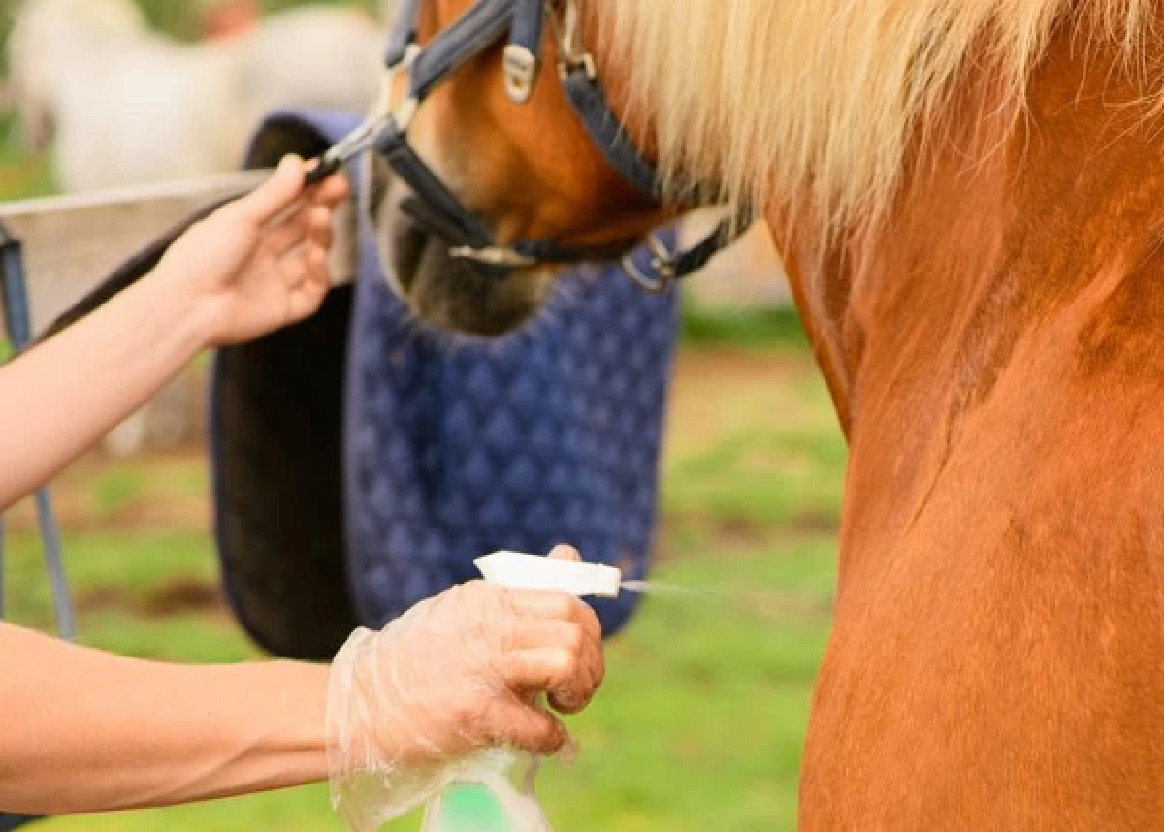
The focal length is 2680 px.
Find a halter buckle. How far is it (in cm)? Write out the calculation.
Position in the image: (493, 256)
Opposite edges: (449, 251), (536, 262)
Span in the image = √((536 - 449)² + (262 - 251)²) = 88 px
Real span ≈ 5.8 cm
Distance = focal length × real span / span in the image = 2680 × 5.8 / 88 = 176.6 cm
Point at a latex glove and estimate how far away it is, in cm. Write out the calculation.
Position in the image: (456, 689)
Opposite edges: (328, 757), (594, 615)
Span in the image = √((594 - 328)² + (757 - 615)²) = 302 px
Real span ≈ 14.3 cm
Distance = focal length × real span / span in the image = 2680 × 14.3 / 302 = 126.9 cm
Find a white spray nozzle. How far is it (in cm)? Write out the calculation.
Position in the image: (549, 575)
Opposite edges: (474, 563), (621, 582)
Span in the image = √((621 - 474)² + (582 - 563)²) = 148 px
Real span ≈ 7.2 cm
Distance = focal length × real span / span in the image = 2680 × 7.2 / 148 = 130.4 cm
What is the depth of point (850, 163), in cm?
133.7
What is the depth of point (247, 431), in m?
2.066
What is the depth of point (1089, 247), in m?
1.200
